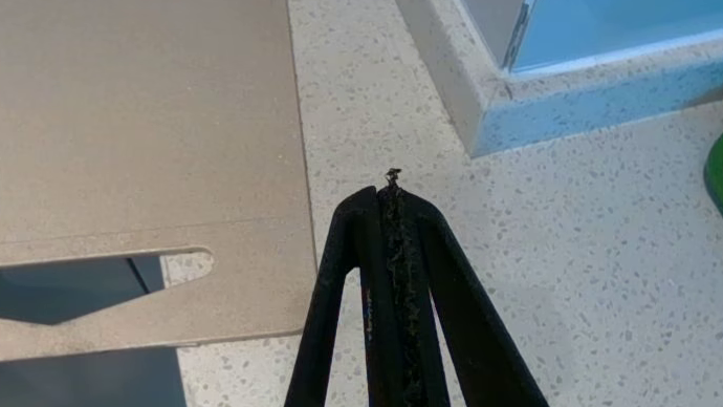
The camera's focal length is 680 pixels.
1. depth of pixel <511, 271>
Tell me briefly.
Somewhere near 0.340 metres.
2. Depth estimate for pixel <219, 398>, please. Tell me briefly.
It's about 0.300 metres away.
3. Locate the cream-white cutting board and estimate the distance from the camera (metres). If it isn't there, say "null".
<68, 97>, 0.378 metres
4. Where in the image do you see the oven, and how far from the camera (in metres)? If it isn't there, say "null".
null
